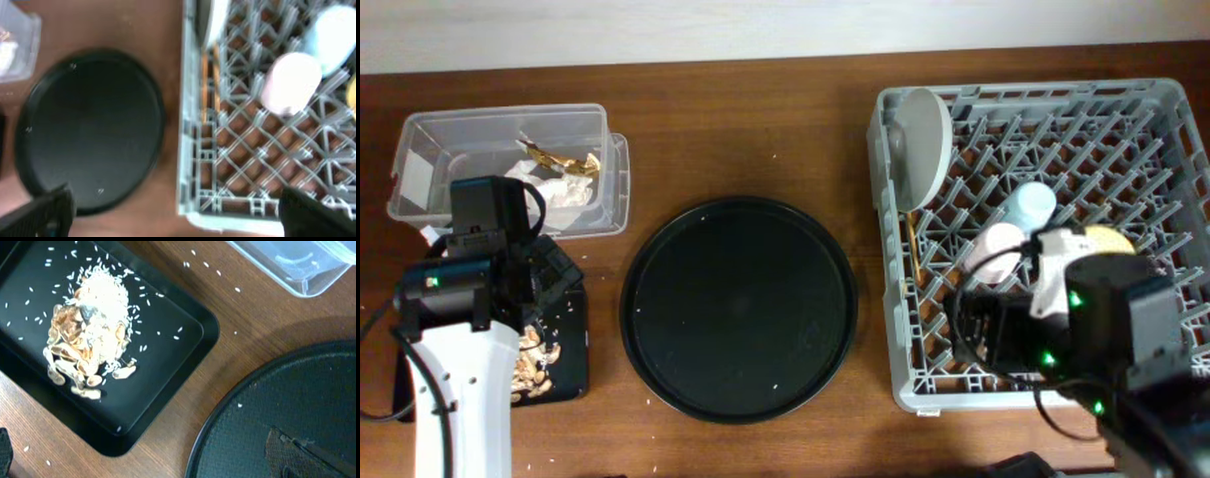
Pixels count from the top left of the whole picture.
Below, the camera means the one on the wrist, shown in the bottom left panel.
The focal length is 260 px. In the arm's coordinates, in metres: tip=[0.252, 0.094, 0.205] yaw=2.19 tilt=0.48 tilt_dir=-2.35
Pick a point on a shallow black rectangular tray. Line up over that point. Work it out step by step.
Shallow black rectangular tray: pixel (184, 335)
Where the gripper would land: (155, 380)
Error right in the picture ≈ 0.034 m
Error up in the picture ≈ 0.053 m
Picture right, in the arm's axes = (cos(yaw), sin(yaw)) = (cos(2.19), sin(2.19)) = (-0.580, 0.814)
Picture up, in the arm's axes = (-sin(yaw), cos(yaw)) = (-0.814, -0.580)
Move = error right × picture right + error up × picture up = 0.034 × (-0.580, 0.814) + 0.053 × (-0.814, -0.580) = (-0.063, -0.003) m
Goal = tip + move = (0.252, 0.094) + (-0.063, -0.003) = (0.189, 0.091) m
Length of the move = √((-0.063)² + (-0.003)²) = 0.063 m
Already lined up (within 0.02 m)? 0.063 ≥ 0.02, so no
